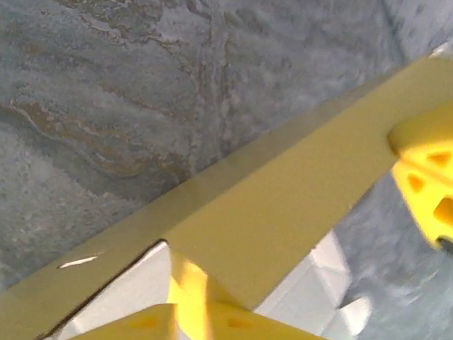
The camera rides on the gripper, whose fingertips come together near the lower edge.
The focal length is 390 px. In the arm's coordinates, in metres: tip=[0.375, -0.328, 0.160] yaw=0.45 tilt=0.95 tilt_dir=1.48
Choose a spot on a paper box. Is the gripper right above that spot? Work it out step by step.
Paper box: at (288, 206)
Going straight down, the gripper lands at: (188, 324)
Gap right in the picture ≈ 0.022 m
Gap up in the picture ≈ 0.028 m
Picture right, in the arm's axes = (cos(yaw), sin(yaw)) = (cos(0.45), sin(0.45)) = (0.900, 0.435)
Picture up, in the arm's axes = (-sin(yaw), cos(yaw)) = (-0.435, 0.900)
Move = gap right · picture right + gap up · picture up = 0.022 · (0.900, 0.435) + 0.028 · (-0.435, 0.900) = (0.008, 0.035) m
Target = tip + move = (0.375, -0.328) + (0.008, 0.035) = (0.383, -0.293) m
Length of the move = √(0.008² + 0.035²) = 0.036 m
Lined up (within 0.02 m)? 0.036 ≥ 0.02, so no
